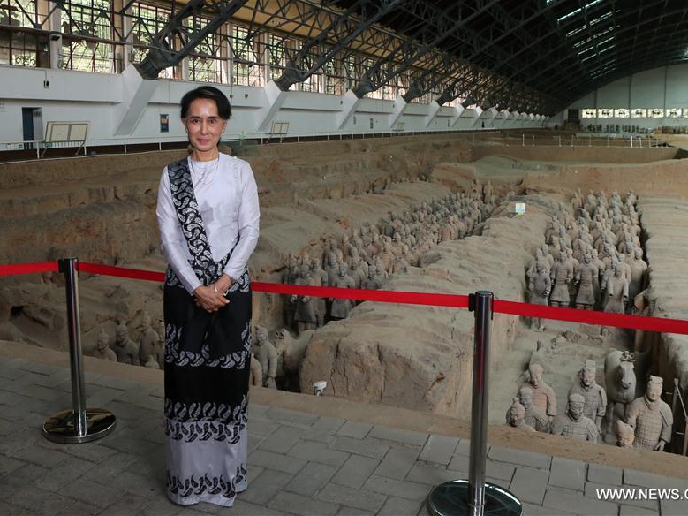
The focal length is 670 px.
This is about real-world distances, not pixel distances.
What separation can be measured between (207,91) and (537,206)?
14.7 metres

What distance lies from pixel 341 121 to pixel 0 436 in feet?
87.6

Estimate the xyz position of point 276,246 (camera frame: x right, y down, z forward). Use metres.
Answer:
(-1.13, -0.20, 11.31)

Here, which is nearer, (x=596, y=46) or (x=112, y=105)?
(x=112, y=105)

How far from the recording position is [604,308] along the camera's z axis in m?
10.1

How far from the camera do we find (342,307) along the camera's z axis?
30.2 ft

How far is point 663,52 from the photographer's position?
51.4 metres

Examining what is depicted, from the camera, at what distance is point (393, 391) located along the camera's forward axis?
5968 mm

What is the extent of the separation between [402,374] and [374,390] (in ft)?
1.08

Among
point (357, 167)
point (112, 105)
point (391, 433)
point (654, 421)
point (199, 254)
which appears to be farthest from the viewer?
point (357, 167)

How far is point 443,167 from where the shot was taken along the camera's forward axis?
2167 centimetres

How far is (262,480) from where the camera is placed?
9.77 ft

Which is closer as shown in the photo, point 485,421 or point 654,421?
point 485,421

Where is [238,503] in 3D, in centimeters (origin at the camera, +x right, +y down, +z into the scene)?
(-44, 102, 279)

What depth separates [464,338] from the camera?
691cm

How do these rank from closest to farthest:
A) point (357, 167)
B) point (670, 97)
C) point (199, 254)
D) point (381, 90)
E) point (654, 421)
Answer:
1. point (199, 254)
2. point (654, 421)
3. point (357, 167)
4. point (381, 90)
5. point (670, 97)

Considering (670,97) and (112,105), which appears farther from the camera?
(670,97)

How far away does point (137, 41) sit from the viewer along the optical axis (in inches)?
737

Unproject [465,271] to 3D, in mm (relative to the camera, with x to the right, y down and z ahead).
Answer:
(1745, 196, 9658)

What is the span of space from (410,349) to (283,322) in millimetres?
4328

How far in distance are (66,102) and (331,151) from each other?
890 cm

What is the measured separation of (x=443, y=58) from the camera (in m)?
33.6

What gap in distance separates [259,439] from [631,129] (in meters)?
55.5
